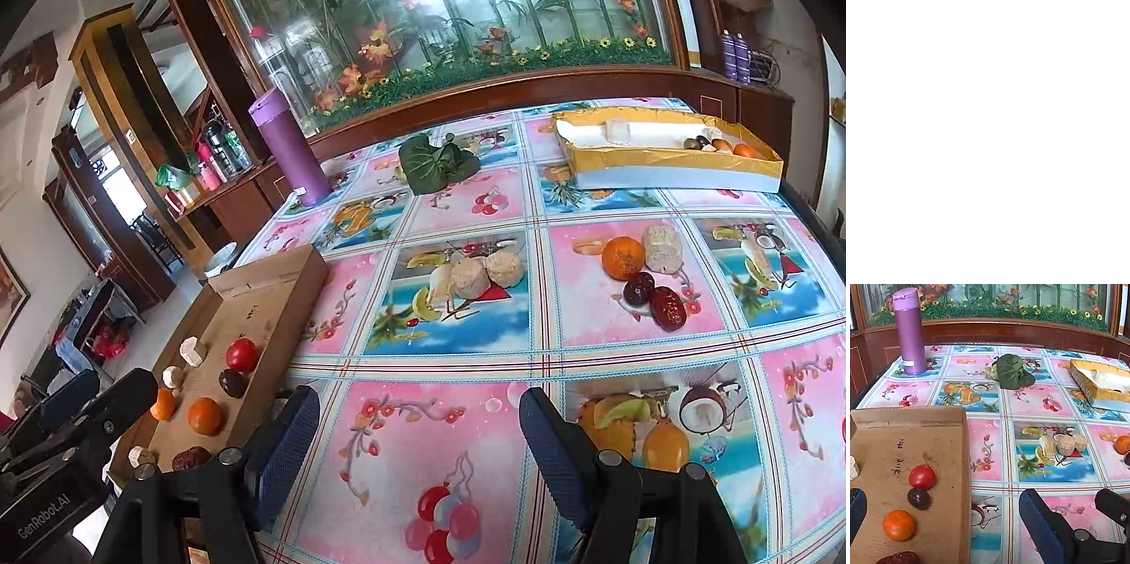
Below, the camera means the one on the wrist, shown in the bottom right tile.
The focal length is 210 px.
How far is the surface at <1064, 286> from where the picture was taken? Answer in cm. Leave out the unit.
117.3
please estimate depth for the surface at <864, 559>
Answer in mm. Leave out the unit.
157
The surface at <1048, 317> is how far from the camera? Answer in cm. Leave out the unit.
126.4
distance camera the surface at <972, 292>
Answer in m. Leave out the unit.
1.187
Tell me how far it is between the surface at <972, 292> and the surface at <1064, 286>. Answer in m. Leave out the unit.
0.638
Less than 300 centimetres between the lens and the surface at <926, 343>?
yes
